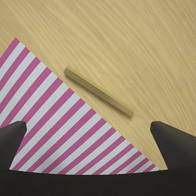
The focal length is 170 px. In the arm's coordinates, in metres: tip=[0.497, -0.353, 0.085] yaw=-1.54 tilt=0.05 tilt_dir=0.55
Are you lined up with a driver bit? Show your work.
Driver bit: pixel (98, 90)
Where the gripper would land: (89, 102)
Error right in the picture ≈ 0.007 m
Error up in the picture ≈ 0.013 m
Picture right, in the arm's axes = (cos(yaw), sin(yaw)) = (cos(-1.54), sin(-1.54)) = (0.031, -1.000)
Picture up, in the arm's axes = (-sin(yaw), cos(yaw)) = (1.000, 0.031)
Move = error right × picture right + error up × picture up = 0.007 × (0.031, -1.000) + 0.013 × (1.000, 0.031) = (0.013, -0.007) m
New position = tip + move = (0.497, -0.353) + (0.013, -0.007) = (0.510, -0.360) m
Distance to move = √(0.013² + (-0.007)²) = 0.015 m
Lined up (within 0.02 m)? 0.015 < 0.02, so yes
